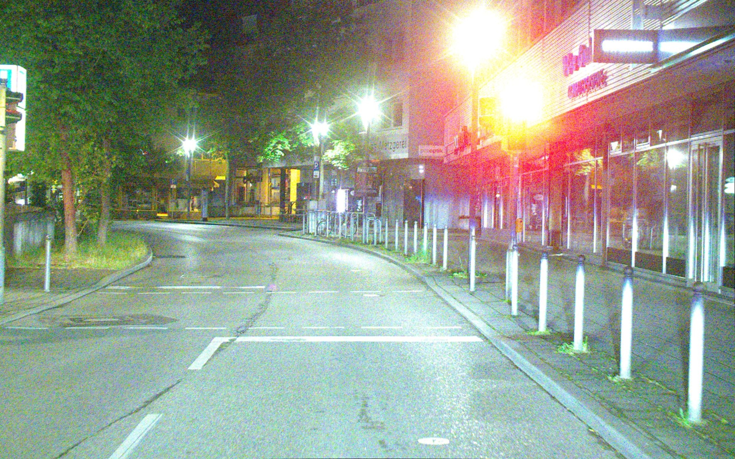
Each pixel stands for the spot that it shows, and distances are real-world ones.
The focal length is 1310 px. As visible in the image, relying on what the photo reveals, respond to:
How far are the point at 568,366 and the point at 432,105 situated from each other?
49512 mm

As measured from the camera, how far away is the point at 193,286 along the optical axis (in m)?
23.4

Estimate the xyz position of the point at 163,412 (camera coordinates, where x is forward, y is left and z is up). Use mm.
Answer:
(9530, 1464, -1359)

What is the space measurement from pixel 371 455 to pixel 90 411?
265 cm

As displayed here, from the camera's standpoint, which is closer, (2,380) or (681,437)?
(681,437)

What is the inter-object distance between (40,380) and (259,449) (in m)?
3.79

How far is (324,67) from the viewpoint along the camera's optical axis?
58870mm

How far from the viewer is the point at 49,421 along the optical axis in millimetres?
9095

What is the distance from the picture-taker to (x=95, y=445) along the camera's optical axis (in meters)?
8.34

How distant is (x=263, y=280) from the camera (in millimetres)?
24696

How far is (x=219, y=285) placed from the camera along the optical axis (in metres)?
23.4

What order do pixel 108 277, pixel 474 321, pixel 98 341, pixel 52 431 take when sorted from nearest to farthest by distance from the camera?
pixel 52 431 → pixel 98 341 → pixel 474 321 → pixel 108 277

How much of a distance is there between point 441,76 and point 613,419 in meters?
52.7

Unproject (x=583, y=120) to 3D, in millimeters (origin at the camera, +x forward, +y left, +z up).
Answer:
(28712, -4774, 2280)

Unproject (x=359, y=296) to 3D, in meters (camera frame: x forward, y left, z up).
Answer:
(20.78, 0.09, -1.13)

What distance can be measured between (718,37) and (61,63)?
16.4m

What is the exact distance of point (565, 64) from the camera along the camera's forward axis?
2733cm

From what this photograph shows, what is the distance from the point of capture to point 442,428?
890cm

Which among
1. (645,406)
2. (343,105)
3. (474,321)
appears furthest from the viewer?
(343,105)

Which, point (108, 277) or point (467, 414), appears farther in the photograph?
point (108, 277)

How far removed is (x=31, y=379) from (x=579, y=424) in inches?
191

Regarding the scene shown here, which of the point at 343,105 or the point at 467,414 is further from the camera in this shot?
the point at 343,105

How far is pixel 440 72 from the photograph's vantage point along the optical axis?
199ft
